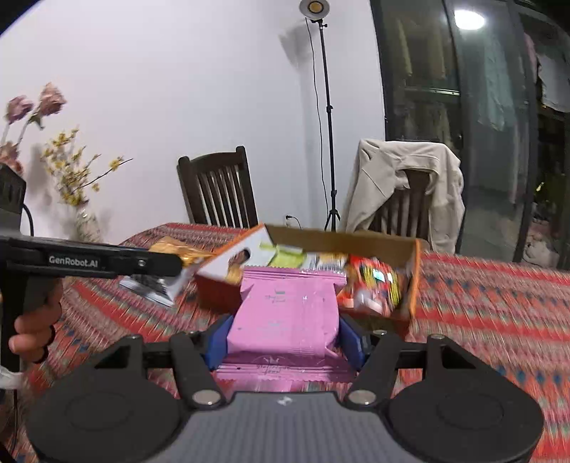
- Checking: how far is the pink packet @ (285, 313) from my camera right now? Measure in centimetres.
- roughly 12.7 cm
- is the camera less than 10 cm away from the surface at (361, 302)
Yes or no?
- no
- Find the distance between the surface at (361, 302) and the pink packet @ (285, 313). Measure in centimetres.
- roughly 22.1 cm
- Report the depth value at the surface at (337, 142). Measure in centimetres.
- roughly 170.9 cm
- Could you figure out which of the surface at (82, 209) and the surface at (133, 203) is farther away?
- the surface at (133, 203)
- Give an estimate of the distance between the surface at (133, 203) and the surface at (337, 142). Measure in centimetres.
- roughly 142.6 cm
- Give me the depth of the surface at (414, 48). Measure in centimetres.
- roughly 129.6 cm
